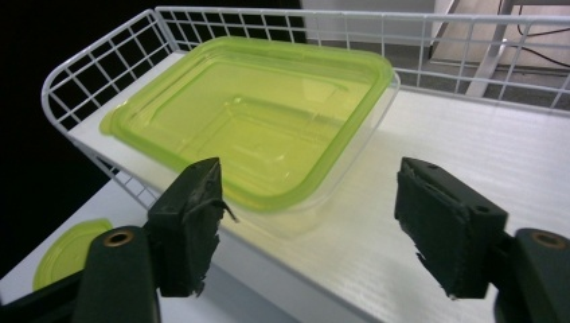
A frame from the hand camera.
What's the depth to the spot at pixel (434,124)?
18 cm

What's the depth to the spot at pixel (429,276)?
13 cm

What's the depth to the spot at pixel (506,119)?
17 cm

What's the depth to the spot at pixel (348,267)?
14 cm

